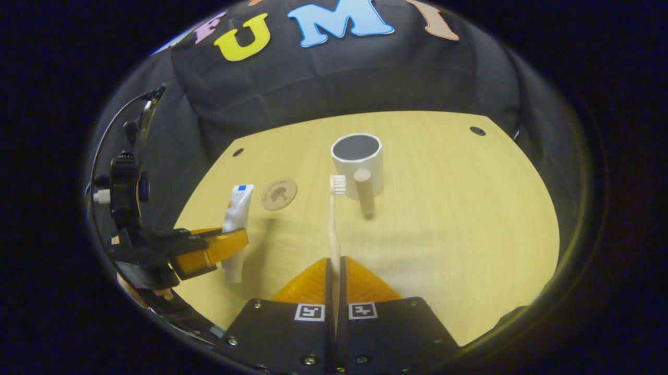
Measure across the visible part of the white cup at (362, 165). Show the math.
Real size ≈ 7.8 cm
Endpoints: (336, 167), (382, 165)
Size in the image = √((382 − 336)² + (167 − 165)²) = 46 px
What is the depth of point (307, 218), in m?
0.330
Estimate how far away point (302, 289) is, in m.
0.092
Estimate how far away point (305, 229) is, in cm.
31.2
